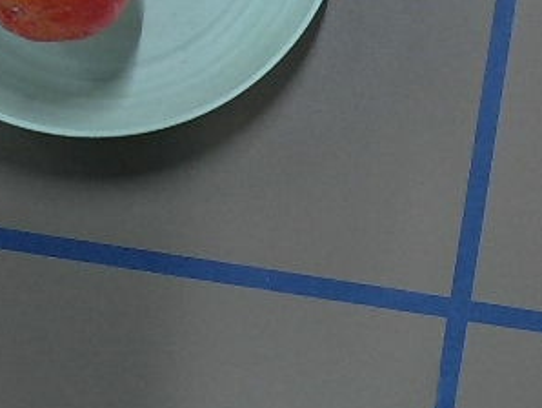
Give me the depth of the point at (111, 212).

40.2 cm

If I'm looking through this camera, how far away is the point at (153, 137)?

40.6 cm

Where along the depth axis is the point at (506, 97), counting from the camera?

41.7 cm

Quick sanity check: the point at (441, 292) more than 18 cm out from the camera? (Y/N)

Y

